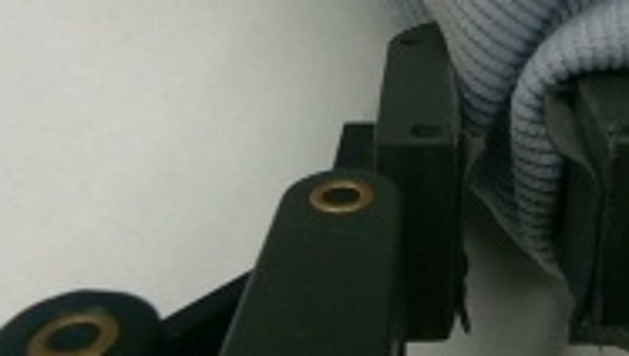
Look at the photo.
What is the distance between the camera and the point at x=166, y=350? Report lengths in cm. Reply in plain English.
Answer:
The distance between the lens and the point at x=166, y=350 is 6.7 centimeters.
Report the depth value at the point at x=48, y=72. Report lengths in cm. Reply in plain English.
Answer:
The camera sees the point at x=48, y=72 at a depth of 13.6 centimeters.
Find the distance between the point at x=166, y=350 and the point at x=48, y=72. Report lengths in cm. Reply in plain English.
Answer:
The estimated distance from the point at x=48, y=72 to the point at x=166, y=350 is 8.4 centimeters.
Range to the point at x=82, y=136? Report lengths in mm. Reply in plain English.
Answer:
The point at x=82, y=136 lies at roughly 129 millimeters from the camera.
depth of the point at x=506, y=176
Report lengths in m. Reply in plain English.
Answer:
The point at x=506, y=176 lies at roughly 0.094 meters from the camera.
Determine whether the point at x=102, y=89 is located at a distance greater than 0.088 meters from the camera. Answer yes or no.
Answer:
yes
